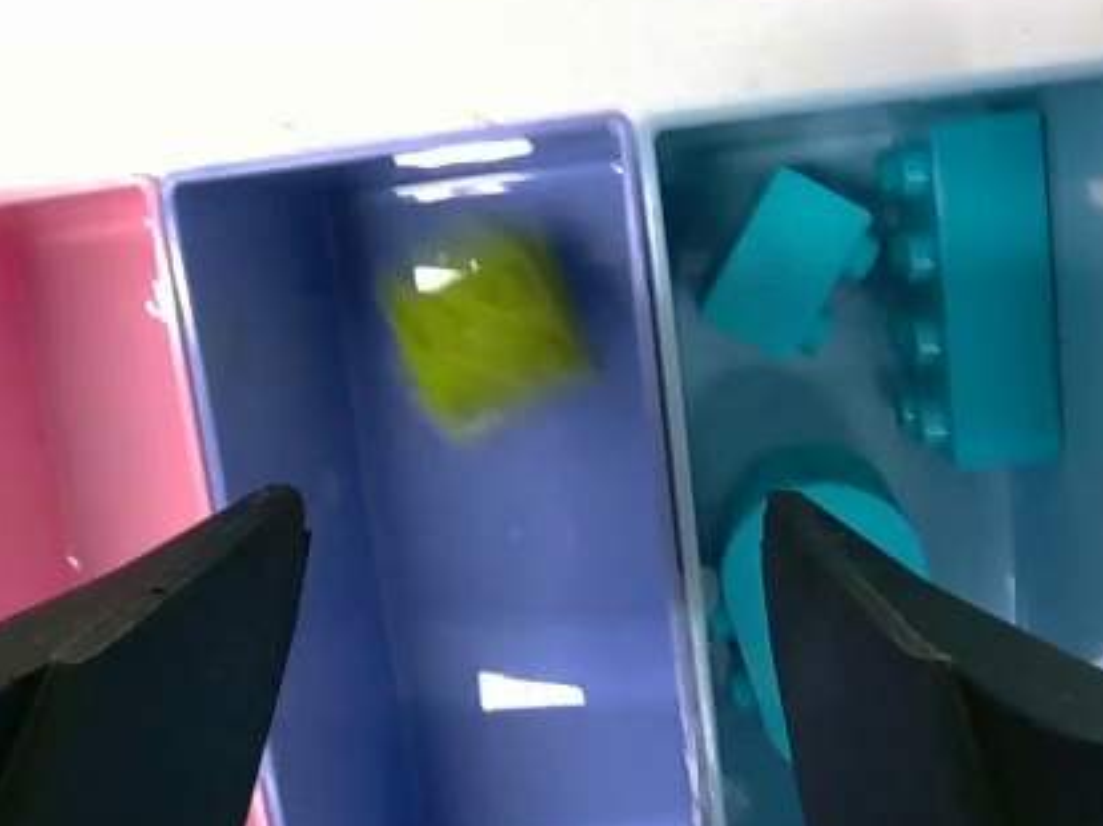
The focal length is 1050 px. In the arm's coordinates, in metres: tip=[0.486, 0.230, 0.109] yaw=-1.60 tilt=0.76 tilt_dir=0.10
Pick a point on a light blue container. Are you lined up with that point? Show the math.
Light blue container: pixel (1053, 544)
Spot straight below the gripper: (591, 422)
Gap right in the picture ≈ 0.093 m
Gap up in the picture ≈ -0.018 m
Picture right, in the arm's axes = (cos(yaw), sin(yaw)) = (cos(-1.60), sin(-1.60)) = (-0.029, -1.000)
Picture up, in the arm's axes = (-sin(yaw), cos(yaw)) = (1.000, -0.029)
Move = gap right * picture right + gap up * picture up = 0.093 * (-0.029, -1.000) + (-0.018) * (1.000, -0.029) = (-0.021, -0.092) m
New position = tip + move = (0.486, 0.230) + (-0.021, -0.092) = (0.465, 0.138) m
Distance to move = sqrt((-0.021)^2 + (-0.092)^2) = 0.094 m
Lined up (within 0.02 m)? 0.094 >= 0.02, so no
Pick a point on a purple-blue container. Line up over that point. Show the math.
Purple-blue container: pixel (478, 774)
Spot straight below the gripper: (591, 422)
Gap right in the picture ≈ -0.027 m
Gap up in the picture ≈ -0.085 m
Picture right, in the arm's axes = (cos(yaw), sin(yaw)) = (cos(-1.60), sin(-1.60)) = (-0.029, -1.000)
Picture up, in the arm's axes = (-sin(yaw), cos(yaw)) = (1.000, -0.029)
Move = gap right * picture right + gap up * picture up = -0.027 * (-0.029, -1.000) + (-0.085) * (1.000, -0.029) = (-0.084, 0.029) m
New position = tip + move = (0.486, 0.230) + (-0.084, 0.029) = (0.402, 0.259) m
Distance to move = sqrt((-0.084)^2 + 0.029^2) = 0.089 m
Already lined up (within 0.02 m)? 0.089 >= 0.02, so no
